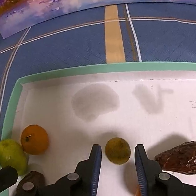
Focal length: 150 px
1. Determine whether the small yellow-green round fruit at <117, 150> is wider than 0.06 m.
No.
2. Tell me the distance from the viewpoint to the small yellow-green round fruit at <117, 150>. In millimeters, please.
Approximately 134 mm.
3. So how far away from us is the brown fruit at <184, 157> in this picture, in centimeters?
Approximately 11.9 cm.
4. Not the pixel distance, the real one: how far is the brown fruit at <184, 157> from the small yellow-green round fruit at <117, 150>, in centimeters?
Approximately 6.2 cm.
